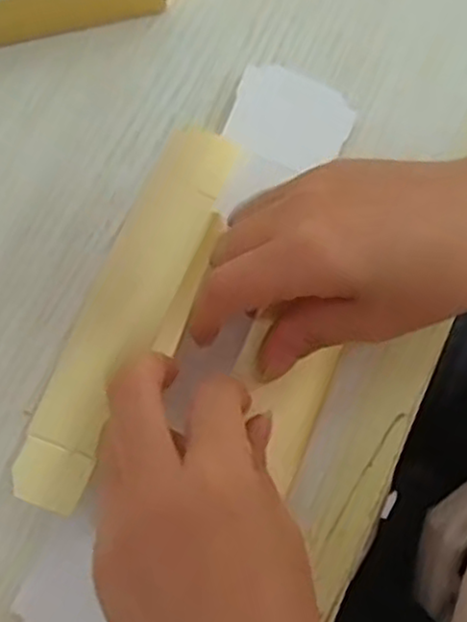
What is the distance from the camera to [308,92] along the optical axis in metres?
0.32

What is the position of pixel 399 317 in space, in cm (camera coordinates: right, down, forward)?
(5.7, 0.2, 24.8)

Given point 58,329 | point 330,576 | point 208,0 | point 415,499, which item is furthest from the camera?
point 415,499

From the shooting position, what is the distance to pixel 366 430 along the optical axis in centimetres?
29.0

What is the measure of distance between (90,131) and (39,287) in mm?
75

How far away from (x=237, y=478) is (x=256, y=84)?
18.0cm

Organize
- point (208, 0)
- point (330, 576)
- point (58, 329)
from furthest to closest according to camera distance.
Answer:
point (208, 0) → point (58, 329) → point (330, 576)

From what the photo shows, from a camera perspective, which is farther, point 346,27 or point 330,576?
point 346,27

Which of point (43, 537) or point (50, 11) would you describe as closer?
point (43, 537)

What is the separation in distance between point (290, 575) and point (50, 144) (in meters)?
0.22

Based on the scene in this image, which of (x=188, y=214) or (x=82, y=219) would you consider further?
(x=82, y=219)

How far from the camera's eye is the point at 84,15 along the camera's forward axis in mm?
349

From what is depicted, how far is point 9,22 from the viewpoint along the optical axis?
34.6cm

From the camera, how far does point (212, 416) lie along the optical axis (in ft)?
0.75

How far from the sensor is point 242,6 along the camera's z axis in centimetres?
34.4

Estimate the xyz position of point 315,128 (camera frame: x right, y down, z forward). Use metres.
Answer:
(0.036, -0.079, 0.320)

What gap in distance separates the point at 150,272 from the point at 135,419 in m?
0.07

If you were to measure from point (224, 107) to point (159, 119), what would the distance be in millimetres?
30

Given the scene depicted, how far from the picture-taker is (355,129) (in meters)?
0.32

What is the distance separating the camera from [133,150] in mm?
333

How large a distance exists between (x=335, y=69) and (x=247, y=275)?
133 mm

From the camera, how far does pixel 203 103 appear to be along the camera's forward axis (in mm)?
332

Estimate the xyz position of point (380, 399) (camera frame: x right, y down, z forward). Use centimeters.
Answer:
(6.0, 3.6, 29.2)
